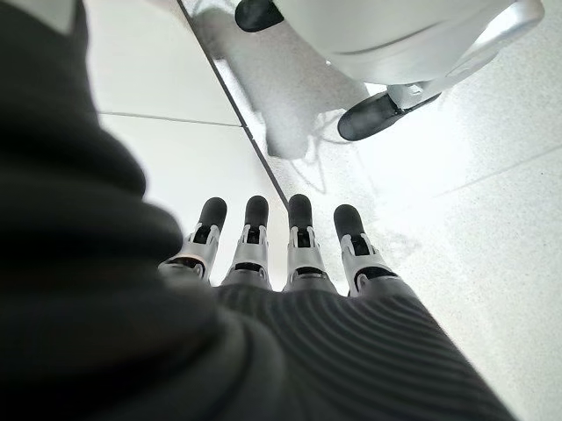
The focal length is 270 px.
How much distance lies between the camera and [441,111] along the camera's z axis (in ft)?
1.659

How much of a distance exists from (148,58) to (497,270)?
68.9 centimetres

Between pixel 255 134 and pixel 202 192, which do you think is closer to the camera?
pixel 202 192

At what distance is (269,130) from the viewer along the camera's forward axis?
60.4cm

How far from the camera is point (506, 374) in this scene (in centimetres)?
56.2

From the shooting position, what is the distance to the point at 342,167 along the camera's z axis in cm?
57.6

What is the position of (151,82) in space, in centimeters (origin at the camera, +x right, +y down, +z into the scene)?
(-13.1, -13.3, 33.2)

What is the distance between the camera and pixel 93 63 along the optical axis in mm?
260

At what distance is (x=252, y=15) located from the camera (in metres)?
0.541

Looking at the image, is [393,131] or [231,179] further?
[393,131]

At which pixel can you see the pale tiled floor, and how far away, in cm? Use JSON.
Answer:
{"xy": [493, 219], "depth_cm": 51.7}

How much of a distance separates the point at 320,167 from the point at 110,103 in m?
0.427

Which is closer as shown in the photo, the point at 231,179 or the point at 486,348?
the point at 231,179

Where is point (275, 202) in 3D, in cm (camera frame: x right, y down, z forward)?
(2.5, 1.5, 51.2)

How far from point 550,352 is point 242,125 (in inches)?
28.94

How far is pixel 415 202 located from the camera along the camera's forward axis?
0.550 metres

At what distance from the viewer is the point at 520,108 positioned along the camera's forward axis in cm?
47.0

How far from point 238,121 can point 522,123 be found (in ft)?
1.590
